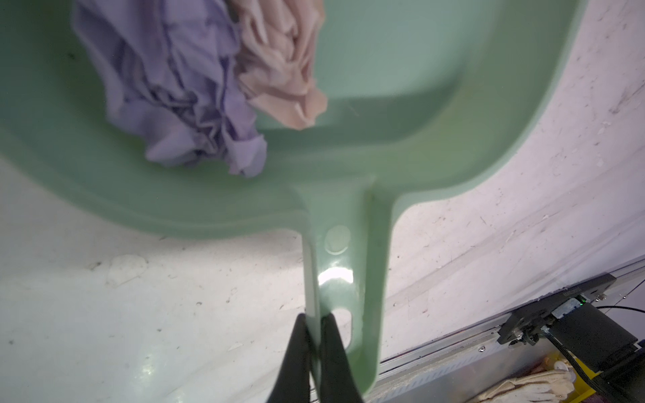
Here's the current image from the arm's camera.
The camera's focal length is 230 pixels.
[request] Tell me: the spot at (88, 375) or the spot at (316, 364), which is nearer the camera?
[reply] The spot at (316, 364)
[request] Tell me: the spot at (508, 329) or the spot at (54, 365), which is nearer the camera?
[reply] The spot at (54, 365)
[request] Tell me: the spot at (536, 256) or the spot at (565, 32), which is nearer the camera?
[reply] The spot at (565, 32)
